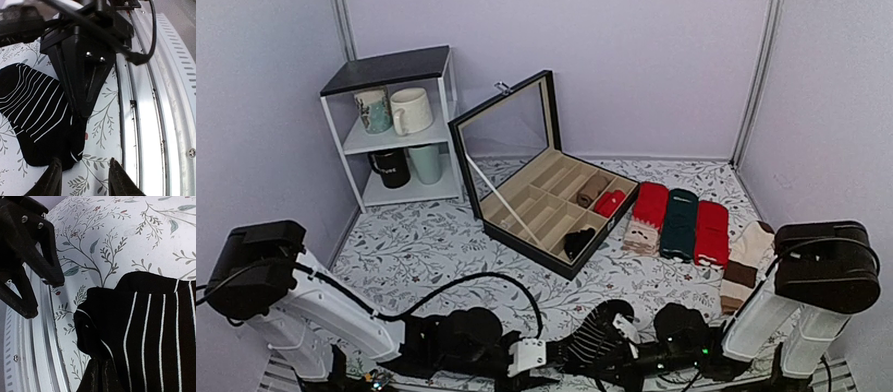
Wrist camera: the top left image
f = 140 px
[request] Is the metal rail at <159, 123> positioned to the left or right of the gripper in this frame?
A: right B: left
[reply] A
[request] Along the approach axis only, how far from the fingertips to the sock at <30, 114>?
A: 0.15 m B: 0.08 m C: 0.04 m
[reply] B
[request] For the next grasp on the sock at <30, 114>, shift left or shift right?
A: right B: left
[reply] B
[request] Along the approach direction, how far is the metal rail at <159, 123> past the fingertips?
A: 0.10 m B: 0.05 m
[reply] B
